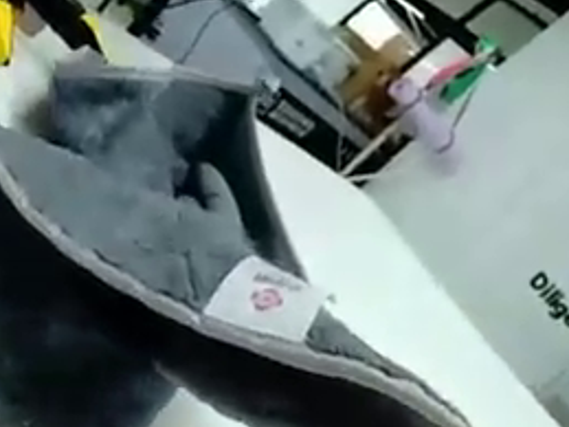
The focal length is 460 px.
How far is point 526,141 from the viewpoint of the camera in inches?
97.56

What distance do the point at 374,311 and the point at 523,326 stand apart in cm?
224.8

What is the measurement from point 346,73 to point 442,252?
1287mm

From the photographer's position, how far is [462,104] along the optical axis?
246.3 centimetres

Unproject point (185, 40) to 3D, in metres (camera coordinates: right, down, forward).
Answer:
(-0.662, -1.008, 2.633)

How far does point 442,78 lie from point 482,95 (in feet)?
1.444

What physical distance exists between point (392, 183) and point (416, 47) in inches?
70.46

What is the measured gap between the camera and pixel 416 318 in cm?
64.3

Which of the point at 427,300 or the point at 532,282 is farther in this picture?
the point at 532,282

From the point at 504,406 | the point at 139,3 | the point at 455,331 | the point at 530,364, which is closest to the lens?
the point at 504,406

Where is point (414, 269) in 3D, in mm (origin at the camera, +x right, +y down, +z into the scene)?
(252, 110, 877)

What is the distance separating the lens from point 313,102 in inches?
98.47

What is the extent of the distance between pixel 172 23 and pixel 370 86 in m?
1.361

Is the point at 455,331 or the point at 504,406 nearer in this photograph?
the point at 504,406

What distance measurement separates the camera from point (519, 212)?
2.466 meters

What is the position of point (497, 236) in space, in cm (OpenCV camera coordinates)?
(124.8, 12.8, 253.0)

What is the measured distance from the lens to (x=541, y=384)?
2181mm

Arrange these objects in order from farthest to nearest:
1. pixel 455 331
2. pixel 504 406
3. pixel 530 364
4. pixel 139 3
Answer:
pixel 139 3 > pixel 530 364 > pixel 455 331 > pixel 504 406

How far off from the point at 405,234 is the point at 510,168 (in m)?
0.760

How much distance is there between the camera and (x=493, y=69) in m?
2.702

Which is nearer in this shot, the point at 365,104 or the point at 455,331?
the point at 455,331

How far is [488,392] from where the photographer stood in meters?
0.600

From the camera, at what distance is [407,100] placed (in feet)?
7.424
